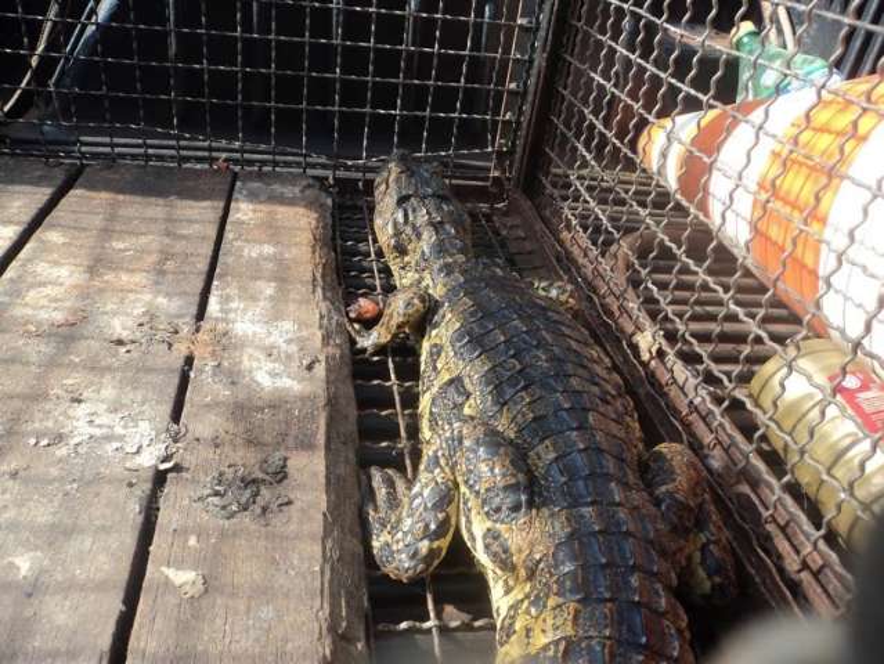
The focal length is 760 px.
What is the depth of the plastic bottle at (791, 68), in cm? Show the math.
Edges: (738, 76), (842, 76)
True size: about 18.9 cm
Apparent size = 842 - 738 = 104 px
Depth = focal length * true size / apparent size = 760 * 18.9 / 104 = 138.1 cm
